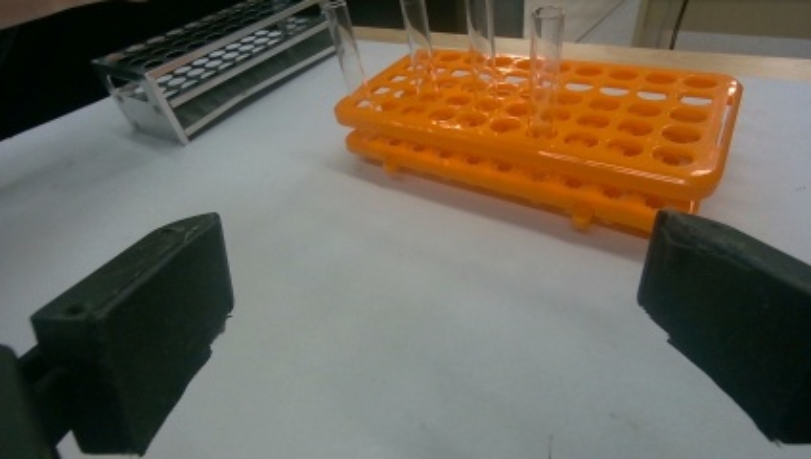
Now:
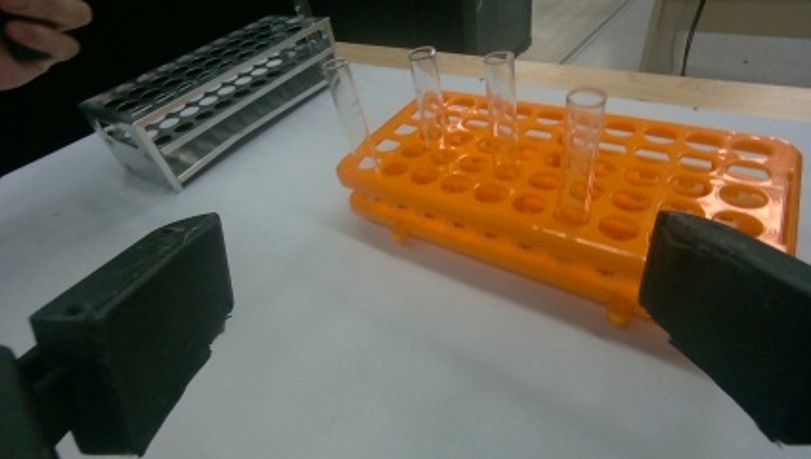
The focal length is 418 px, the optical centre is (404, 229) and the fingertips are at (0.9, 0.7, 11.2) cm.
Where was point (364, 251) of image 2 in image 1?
[358, 185]
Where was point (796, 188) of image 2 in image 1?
[734, 108]
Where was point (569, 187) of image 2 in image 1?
[540, 113]
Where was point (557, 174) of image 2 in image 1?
[530, 105]
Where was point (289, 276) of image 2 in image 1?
[290, 206]
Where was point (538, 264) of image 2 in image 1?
[513, 182]
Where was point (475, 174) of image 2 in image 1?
[459, 107]
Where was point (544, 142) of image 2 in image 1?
[520, 84]
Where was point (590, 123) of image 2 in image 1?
[549, 37]
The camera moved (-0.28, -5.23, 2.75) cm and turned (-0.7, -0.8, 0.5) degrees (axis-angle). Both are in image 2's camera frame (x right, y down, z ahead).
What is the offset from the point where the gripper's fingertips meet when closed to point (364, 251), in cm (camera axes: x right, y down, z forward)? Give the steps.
In image 1: (358, 185)
Lens distortion: small
Corrected for the turn = (358, 185) rotated by (0.7, 0.8, -0.5) degrees = (363, 180)
Disparity in y = 180 - 251 = -71 px
Pixels from centre = 180 - 229 = -49 px
Depth = (focal length * move down - pixels from centre * move ahead) / disparity = (418 * (-5.23) - (-49) * 2.75) / (-71) = (-2186.14 - (-134.75)) / (-71) = -2051.39 / (-71) = 28.9 cm
Right of the camera = (x - centre x) * depth / focal length = (364 - 404) * 28.9 / 418 = -2.8 cm
Down from the camera = (y - centre y) * depth / focal length = (251 - 229) * 28.9 / 418 = 1.5 cm
Offset = (right, down, depth) - fingertips = (-2.8, 1.5, 28.9) - (0.9, 0.7, 11.2) = (-3.7, 0.8, 17.7) cm
Between the fingers? no
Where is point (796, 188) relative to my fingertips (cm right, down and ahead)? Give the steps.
In image 1: (734, 108)
Lens distortion: small
Corrected for the turn = (734, 108) rotated by (0.7, 0.8, -0.5) degrees = (744, 98)
Disparity in y = 98 - 188 = -90 px
Pixels from centre = 98 - 229 = -131 px
Depth = (focal length * move down - pixels from centre * move ahead) / disparity = (418 * (-5.23) - (-131) * 2.75) / (-90) = (-2186.14 - (-360.25)) / (-90) = -1825.89 / (-90) = 20.3 cm
Right of the camera ~ 19.2 cm
Down from the camera ~ -2.0 cm
Offset = (right, down, depth) - fingertips = (19.2, -2.0, 20.3) - (0.9, 0.7, 11.2) = (18.3, -2.7, 9.1) cm
Between the fingers? no
